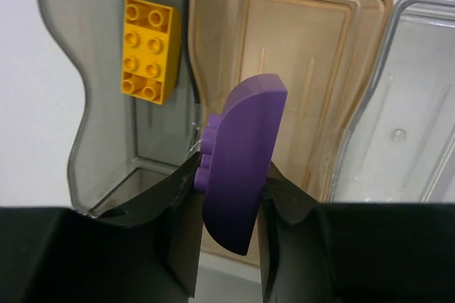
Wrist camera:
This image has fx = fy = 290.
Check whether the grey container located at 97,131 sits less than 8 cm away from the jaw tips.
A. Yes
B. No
B
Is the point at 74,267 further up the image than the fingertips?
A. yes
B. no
B
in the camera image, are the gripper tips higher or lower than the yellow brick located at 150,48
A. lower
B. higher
A
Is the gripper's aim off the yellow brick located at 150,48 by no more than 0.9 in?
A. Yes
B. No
B
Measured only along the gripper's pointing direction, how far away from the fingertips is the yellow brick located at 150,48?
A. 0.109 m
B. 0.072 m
B
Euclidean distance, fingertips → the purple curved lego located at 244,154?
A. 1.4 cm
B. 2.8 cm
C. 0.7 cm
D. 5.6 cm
D
